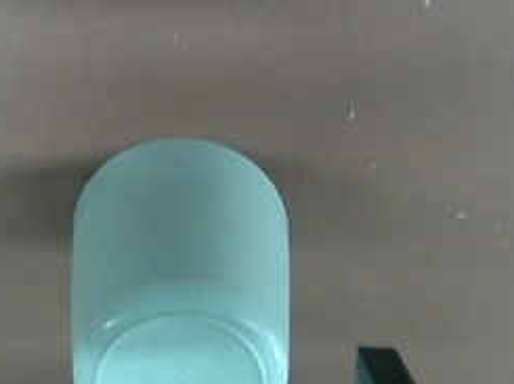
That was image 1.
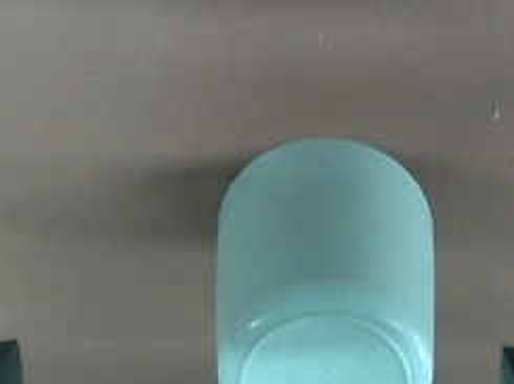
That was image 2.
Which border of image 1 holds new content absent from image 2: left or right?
right
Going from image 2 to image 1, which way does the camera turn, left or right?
right
